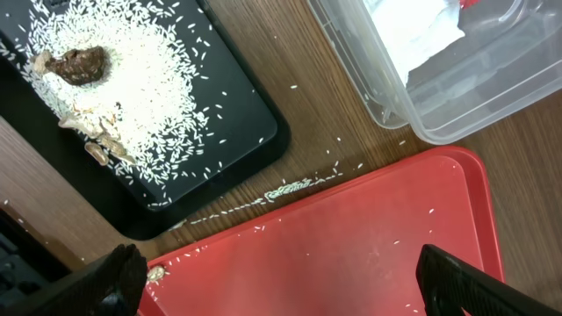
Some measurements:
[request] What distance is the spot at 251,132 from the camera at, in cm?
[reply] 27.4
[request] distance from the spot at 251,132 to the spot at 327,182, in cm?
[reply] 9.4
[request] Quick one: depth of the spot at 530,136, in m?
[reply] 0.294
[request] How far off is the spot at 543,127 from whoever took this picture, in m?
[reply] 0.292
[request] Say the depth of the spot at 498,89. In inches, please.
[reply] 8.6
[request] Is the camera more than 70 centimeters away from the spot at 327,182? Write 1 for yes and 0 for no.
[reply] 0
